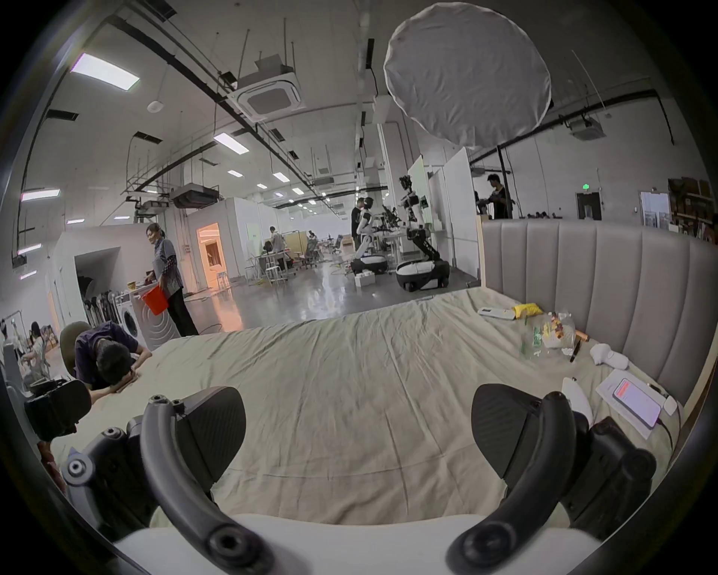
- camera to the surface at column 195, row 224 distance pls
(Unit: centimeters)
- 596.7cm
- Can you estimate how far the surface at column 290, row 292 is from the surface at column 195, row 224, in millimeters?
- 5472mm
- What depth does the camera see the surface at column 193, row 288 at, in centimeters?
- 599.6cm
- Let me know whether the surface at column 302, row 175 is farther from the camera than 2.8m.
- yes
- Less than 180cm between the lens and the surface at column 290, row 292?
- no
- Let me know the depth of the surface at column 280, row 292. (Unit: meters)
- 4.257m
